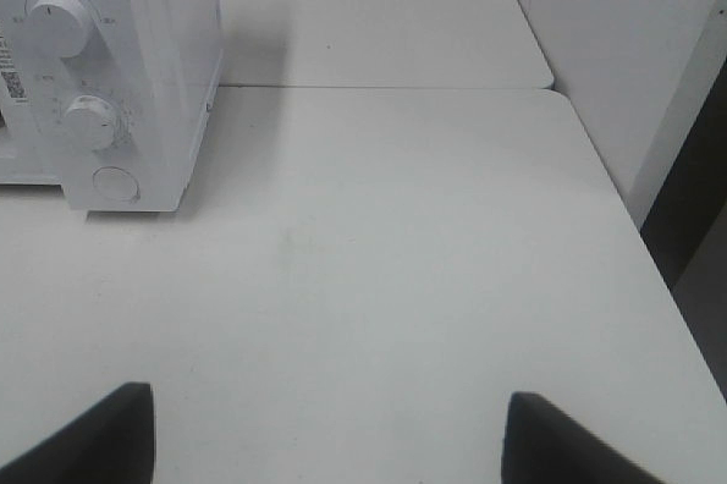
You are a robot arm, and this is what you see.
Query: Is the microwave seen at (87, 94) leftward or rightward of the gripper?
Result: Left
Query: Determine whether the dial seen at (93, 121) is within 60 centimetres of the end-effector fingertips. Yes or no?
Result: Yes
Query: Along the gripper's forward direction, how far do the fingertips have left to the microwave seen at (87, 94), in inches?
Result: ~14.2 inches
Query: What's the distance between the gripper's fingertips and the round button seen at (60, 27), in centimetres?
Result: ~37.4 centimetres
